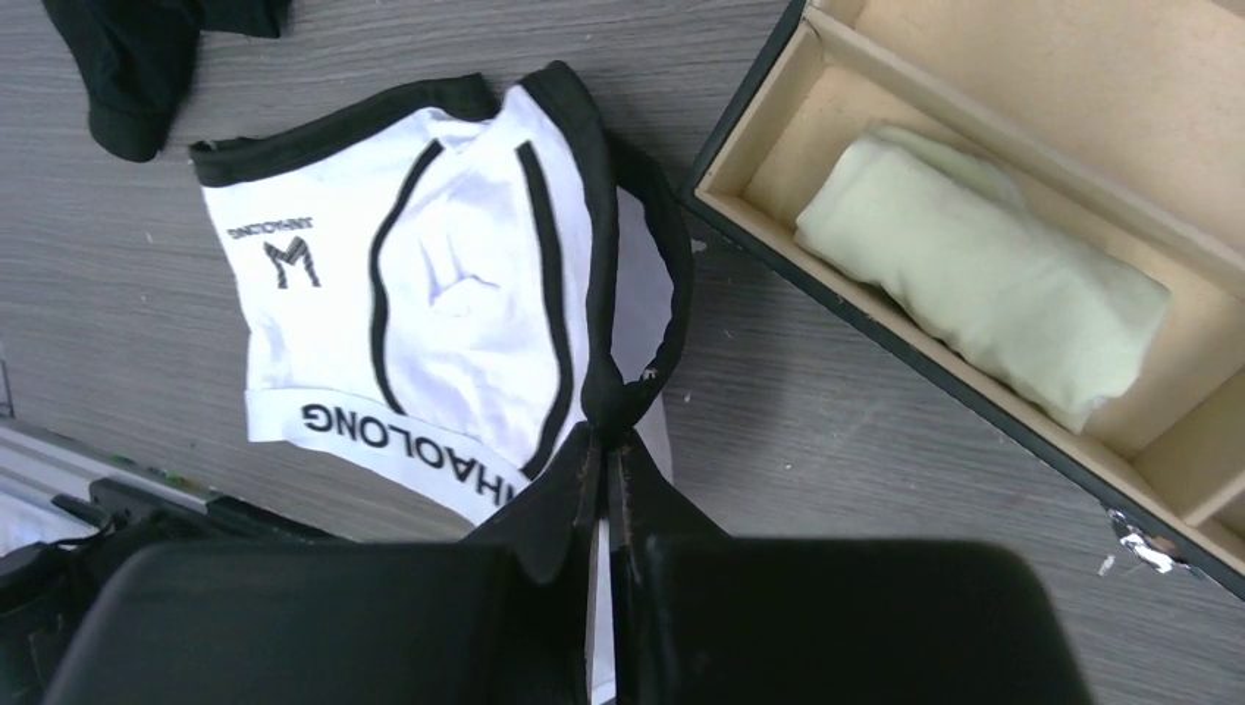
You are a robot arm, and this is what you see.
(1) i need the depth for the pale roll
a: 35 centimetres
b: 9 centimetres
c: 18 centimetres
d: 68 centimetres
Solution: c
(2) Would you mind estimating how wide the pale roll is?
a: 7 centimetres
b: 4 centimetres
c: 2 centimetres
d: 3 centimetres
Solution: b
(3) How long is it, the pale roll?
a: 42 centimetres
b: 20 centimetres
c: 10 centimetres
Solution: c
